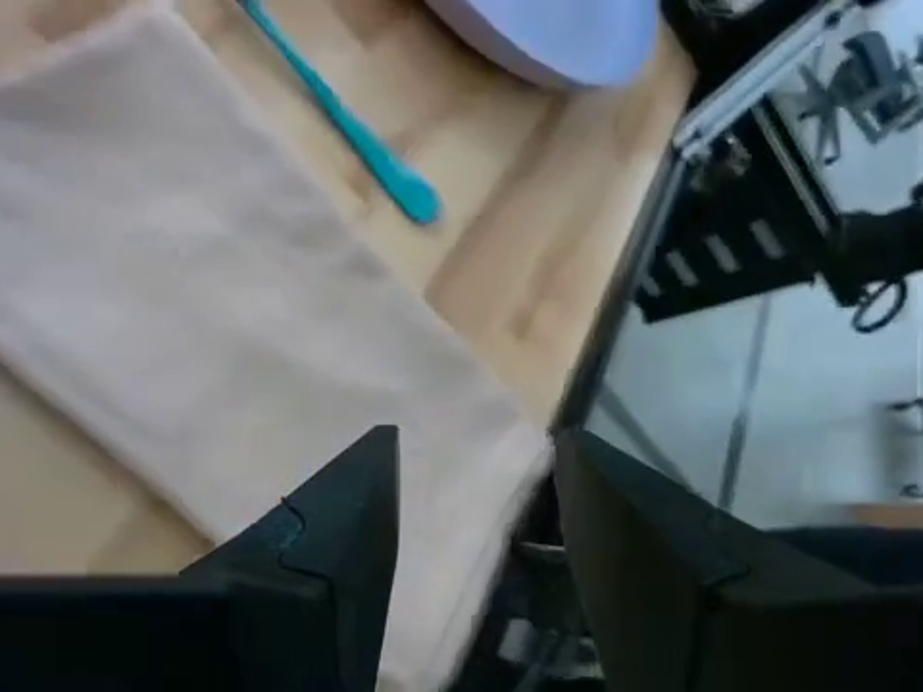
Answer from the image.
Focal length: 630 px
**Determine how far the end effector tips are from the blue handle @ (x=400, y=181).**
approx 193 millimetres

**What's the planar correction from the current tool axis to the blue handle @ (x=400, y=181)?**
left by 23 millimetres and up by 32 millimetres

